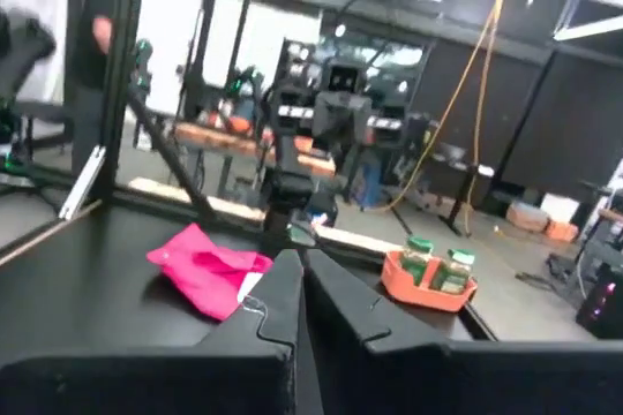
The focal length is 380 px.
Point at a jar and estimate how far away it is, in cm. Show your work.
Location: (419, 247)
Edge pixels: (409, 272), (422, 239)
Size in pixels = √((422 - 409)² + (272 - 239)²) = 35 px
Real size ≈ 6.5 cm
Depth = focal length · real size / size in pixels = 380 · 6.5 / 35 = 70.6 cm
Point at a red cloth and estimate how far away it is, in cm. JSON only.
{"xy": [207, 269], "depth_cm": 55.9}
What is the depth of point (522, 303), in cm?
305.0
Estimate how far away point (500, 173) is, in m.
4.353
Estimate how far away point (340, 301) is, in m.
0.074
